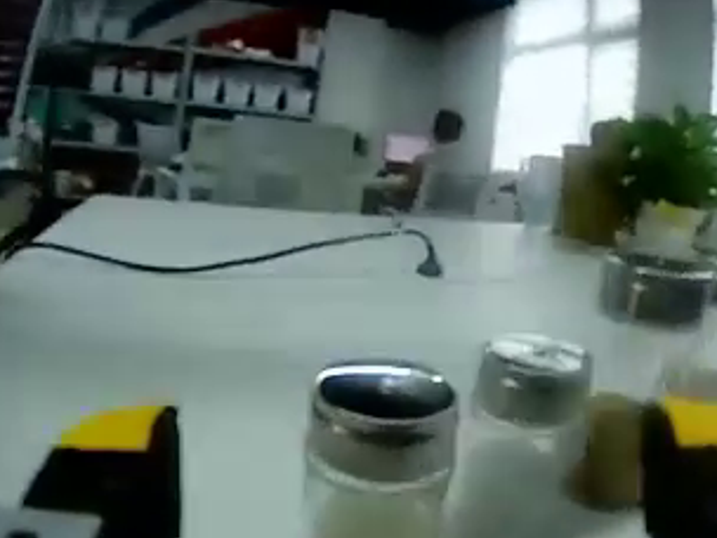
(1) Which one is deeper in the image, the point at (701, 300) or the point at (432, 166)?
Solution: The point at (432, 166)
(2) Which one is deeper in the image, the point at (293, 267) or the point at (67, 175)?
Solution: The point at (67, 175)
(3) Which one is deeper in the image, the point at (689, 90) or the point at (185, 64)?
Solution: The point at (185, 64)
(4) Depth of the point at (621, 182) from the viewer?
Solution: 102 cm
